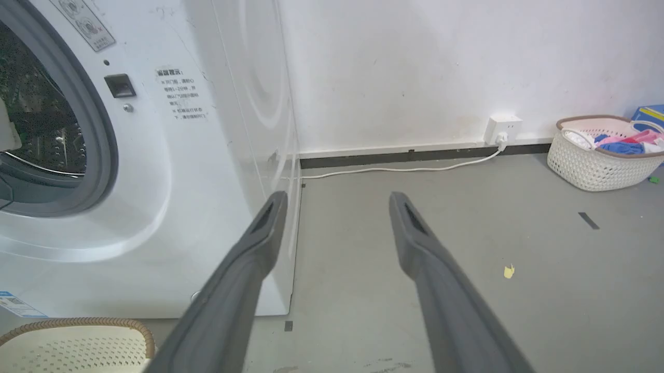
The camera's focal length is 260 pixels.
> What's the camera depth reading for the point at [265, 31]?
A: 0.63m
B: 0.89m
C: 1.25m
D: 0.45m
D
> The point at [308, 189]: less than 0.5m from camera?
A: Yes
B: No
B
> The point at [568, 192] farther than the point at [286, 332] by?
A: 0.24m
B: 0.11m
C: 0.08m
D: 0.17m
A
> Work out how far the point at [176, 231] is from the point at [265, 31].
A: 0.36m
B: 0.04m
C: 0.18m
D: 0.08m
A
> which one closer to camera, the point at [423, 24] or the point at [257, 122]?
A: the point at [257, 122]
B: the point at [423, 24]
A
